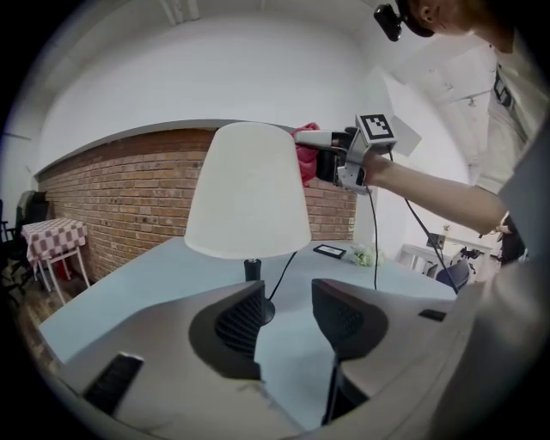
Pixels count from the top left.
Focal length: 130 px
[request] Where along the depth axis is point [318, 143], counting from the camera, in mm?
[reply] Depth: 208mm.
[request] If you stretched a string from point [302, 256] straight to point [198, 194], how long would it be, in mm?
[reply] 536mm or so.
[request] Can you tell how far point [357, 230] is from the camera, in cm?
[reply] That's 89.2cm.
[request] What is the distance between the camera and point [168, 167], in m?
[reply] Point [168, 167] sits about 0.619m away.
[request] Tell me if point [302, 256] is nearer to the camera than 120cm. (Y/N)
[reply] Y
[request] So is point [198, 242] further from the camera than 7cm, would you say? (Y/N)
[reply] Y
